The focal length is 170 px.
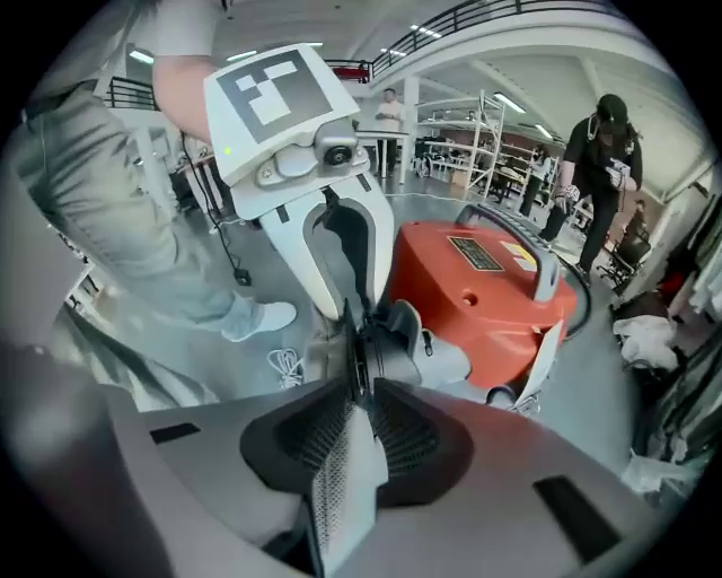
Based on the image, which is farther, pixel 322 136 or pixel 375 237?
pixel 375 237

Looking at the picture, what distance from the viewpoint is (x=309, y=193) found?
0.101m

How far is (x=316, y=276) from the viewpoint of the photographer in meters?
0.108

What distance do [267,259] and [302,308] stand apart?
1.707ft

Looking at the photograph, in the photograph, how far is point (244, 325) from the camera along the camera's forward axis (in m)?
0.521

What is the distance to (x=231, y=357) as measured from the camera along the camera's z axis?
51.6cm

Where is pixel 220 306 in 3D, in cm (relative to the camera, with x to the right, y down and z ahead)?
(-42.4, 4.2, 42.1)

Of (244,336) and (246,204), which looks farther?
(244,336)

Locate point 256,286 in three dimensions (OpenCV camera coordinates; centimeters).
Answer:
(-54.1, -3.2, 78.9)

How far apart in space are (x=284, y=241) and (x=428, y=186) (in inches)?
116.05

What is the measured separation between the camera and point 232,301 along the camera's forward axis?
0.467 m

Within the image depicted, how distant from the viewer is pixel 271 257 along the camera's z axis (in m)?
0.958

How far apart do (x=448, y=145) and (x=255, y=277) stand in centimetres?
379.4

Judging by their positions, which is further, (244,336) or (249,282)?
(249,282)

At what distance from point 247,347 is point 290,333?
0.176 meters

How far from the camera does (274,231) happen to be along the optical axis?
3.88 inches

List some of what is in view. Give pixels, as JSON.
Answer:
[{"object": "grey dust bag", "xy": [320, 348]}, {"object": "coiled cord", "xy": [287, 367]}, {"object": "dark inlet", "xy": [388, 339]}, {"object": "person", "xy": [599, 147]}, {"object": "red vacuum cleaner", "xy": [485, 287]}]

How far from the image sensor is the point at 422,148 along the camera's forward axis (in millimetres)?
3094
